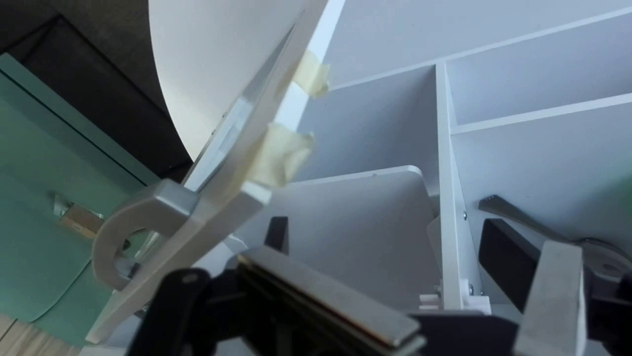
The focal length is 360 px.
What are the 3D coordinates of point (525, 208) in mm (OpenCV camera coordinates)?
(181, 25, 316)

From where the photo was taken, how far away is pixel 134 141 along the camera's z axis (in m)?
1.814

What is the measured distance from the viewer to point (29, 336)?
65.19 inches

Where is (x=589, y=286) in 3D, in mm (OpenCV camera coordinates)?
(72, 28, 96)

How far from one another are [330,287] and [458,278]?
11.7cm

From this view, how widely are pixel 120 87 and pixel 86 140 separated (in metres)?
0.343

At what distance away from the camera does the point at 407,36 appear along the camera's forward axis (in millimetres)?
406

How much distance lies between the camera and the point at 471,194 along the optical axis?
1.034ft

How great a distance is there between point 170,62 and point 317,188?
328 mm

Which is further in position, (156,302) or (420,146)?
(420,146)

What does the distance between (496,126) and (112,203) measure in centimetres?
158.7

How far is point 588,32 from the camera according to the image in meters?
0.312

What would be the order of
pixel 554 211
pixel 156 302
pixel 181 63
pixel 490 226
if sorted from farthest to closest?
pixel 181 63 > pixel 554 211 > pixel 490 226 > pixel 156 302

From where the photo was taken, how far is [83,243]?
1663 millimetres

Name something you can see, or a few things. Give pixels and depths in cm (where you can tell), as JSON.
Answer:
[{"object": "oven door", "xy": [207, 232]}, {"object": "divider wall", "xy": [447, 198], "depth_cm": 22.2}, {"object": "grey handle", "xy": [143, 223]}, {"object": "ladle", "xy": [523, 218], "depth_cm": 31.7}]

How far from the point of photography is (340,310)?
0.267 feet

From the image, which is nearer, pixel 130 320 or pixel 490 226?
pixel 490 226

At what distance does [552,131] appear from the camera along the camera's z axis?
257 mm
